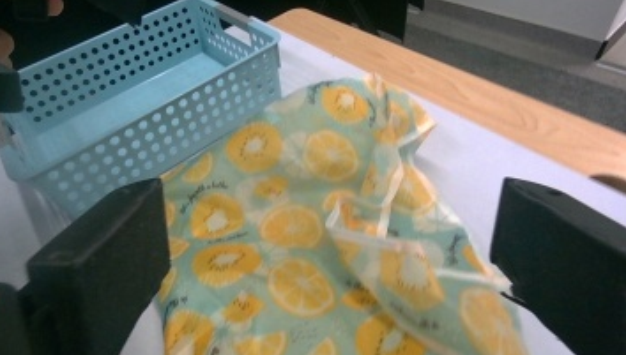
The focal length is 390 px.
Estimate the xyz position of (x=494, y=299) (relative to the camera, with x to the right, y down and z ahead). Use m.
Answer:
(0.105, 0.071, 0.227)

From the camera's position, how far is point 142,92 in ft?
1.70

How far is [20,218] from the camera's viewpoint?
0.39 metres

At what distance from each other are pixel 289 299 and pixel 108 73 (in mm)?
420

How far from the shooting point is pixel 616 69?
4.660 feet

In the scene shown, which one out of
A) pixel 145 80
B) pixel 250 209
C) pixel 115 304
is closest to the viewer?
pixel 115 304

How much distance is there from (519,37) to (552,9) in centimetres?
15.8

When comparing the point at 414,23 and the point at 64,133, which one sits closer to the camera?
the point at 64,133

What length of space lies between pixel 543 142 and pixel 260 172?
29.6 cm

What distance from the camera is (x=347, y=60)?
1.810ft

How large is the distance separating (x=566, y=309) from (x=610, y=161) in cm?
39.2

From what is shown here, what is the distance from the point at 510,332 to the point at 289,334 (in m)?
0.12

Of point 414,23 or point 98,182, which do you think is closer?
point 98,182

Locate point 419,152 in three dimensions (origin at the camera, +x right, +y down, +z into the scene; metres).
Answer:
(0.104, -0.024, 0.382)

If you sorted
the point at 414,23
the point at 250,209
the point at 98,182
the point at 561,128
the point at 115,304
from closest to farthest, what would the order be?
the point at 115,304 < the point at 250,209 < the point at 98,182 < the point at 561,128 < the point at 414,23

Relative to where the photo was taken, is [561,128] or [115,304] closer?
[115,304]

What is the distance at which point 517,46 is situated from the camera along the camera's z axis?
158.0 centimetres

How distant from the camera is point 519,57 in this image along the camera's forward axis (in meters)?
1.53

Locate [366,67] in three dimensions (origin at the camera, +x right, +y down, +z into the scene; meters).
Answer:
(0.074, -0.152, 0.535)

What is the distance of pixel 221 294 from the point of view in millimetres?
257

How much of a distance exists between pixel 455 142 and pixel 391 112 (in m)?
0.09

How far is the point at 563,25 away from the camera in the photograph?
1483 millimetres

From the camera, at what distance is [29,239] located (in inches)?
14.65
